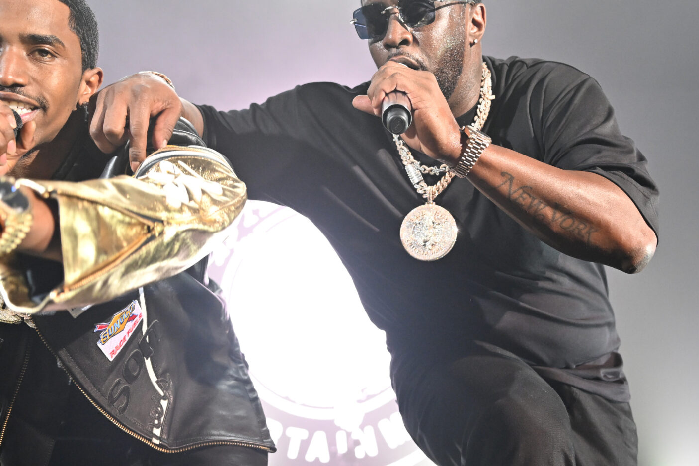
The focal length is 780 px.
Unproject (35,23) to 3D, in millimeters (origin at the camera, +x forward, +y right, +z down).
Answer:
(2092, -844, -562)

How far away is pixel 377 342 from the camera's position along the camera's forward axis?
22.9ft

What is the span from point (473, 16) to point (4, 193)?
75.8 inches

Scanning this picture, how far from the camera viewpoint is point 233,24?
749 centimetres

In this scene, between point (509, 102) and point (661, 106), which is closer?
point (509, 102)

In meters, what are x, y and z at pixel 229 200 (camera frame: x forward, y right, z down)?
(1.57, -0.24, -0.06)

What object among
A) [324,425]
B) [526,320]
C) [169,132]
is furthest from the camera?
[324,425]

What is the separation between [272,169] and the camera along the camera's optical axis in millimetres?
2590

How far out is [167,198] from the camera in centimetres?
141

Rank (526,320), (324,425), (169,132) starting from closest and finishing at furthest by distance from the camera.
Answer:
(169,132) < (526,320) < (324,425)

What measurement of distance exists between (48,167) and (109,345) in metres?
0.56

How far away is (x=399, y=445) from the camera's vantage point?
713 cm

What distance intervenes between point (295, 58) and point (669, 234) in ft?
13.0

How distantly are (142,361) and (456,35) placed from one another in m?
1.43

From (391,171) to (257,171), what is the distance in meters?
0.44

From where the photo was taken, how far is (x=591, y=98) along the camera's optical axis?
92.9 inches

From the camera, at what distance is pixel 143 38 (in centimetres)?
738

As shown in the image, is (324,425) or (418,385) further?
(324,425)

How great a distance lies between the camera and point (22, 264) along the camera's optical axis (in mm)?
1198

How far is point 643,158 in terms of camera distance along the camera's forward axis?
2276mm

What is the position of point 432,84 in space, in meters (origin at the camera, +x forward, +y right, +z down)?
(2.03, 0.21, -0.38)

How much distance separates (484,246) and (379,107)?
0.59 m
